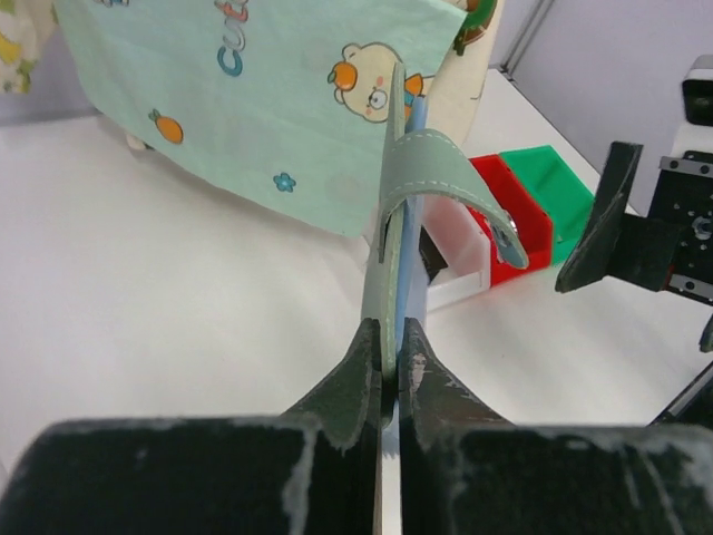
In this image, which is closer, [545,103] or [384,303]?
[384,303]

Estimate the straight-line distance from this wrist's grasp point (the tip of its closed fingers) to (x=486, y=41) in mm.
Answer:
352

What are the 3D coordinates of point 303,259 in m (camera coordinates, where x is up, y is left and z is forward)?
(0.010, 0.064, 0.608)

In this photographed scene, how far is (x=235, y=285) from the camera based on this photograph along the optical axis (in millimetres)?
563

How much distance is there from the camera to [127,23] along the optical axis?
458mm

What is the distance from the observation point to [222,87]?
47.3 cm

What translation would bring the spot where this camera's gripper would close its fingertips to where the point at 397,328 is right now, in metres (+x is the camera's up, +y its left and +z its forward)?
(0.004, 0.001, -0.026)

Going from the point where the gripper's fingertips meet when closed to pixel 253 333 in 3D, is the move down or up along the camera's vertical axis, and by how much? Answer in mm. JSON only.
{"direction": "down", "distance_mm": 53}

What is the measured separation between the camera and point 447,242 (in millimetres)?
661

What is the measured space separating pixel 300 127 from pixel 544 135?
2.094 feet

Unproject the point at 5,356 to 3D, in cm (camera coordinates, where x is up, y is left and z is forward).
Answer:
(-8.0, 31.7, 46.1)

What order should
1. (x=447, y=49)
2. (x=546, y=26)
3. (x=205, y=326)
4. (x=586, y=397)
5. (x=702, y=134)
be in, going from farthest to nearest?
(x=546, y=26)
(x=586, y=397)
(x=205, y=326)
(x=447, y=49)
(x=702, y=134)

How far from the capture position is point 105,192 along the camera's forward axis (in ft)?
1.939

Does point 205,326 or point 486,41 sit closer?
point 486,41

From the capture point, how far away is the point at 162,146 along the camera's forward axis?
56.0cm

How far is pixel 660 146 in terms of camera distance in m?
0.868

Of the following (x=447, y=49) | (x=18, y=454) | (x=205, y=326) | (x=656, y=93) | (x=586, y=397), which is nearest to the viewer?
(x=447, y=49)

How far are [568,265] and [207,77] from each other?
0.371 metres

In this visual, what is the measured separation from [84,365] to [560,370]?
542 mm

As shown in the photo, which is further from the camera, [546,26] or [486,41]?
[546,26]

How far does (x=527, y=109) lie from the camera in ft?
3.185

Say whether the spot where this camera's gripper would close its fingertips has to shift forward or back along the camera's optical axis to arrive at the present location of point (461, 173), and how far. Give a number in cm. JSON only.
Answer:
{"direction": "back", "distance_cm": 2.8}

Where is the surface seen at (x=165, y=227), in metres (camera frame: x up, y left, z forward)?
(0.046, 0.222, 0.584)

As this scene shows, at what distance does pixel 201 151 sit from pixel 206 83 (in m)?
0.087

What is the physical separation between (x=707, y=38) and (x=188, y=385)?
945 mm

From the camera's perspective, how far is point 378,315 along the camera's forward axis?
128mm

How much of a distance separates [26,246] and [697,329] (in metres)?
0.921
